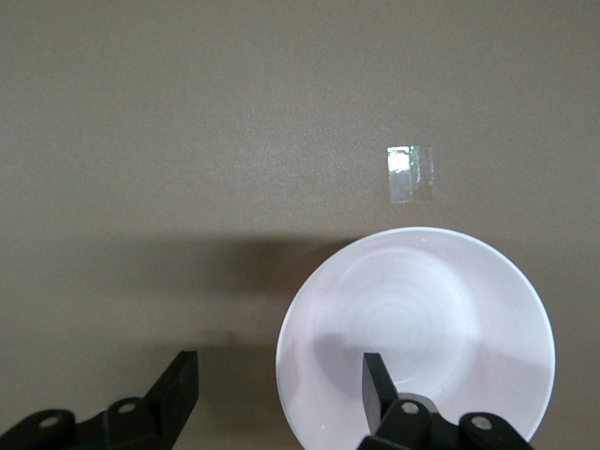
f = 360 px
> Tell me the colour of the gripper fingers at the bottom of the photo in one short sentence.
The gripper fingers are black.
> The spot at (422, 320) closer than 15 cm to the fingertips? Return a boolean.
True
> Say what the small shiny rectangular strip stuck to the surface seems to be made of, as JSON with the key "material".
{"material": "clear plastic"}
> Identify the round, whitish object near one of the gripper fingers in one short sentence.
It is a bowl.
